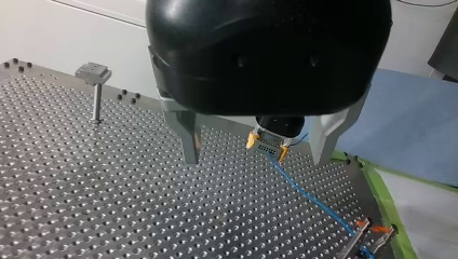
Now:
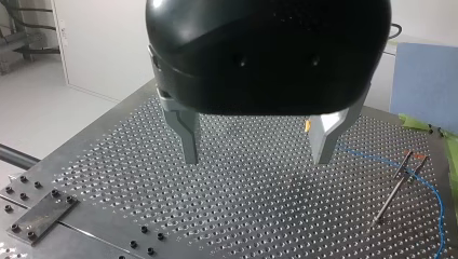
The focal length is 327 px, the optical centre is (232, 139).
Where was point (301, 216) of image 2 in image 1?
out of view
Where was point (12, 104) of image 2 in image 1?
out of view
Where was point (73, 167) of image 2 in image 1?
out of view
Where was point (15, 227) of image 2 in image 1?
out of view
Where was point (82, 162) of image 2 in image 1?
out of view
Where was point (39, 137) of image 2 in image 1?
out of view
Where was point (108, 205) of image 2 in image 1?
out of view
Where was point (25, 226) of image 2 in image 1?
out of view
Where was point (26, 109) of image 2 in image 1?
out of view
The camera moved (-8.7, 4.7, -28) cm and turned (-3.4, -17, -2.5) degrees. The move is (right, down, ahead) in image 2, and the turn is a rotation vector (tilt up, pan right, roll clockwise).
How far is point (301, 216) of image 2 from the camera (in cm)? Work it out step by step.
Match in image 1: out of view, so can't triangulate
Depth by eye ~ 61.1 cm
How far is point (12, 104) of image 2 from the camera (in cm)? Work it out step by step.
Match in image 1: out of view, so can't triangulate
Depth by eye ~ 182.0 cm
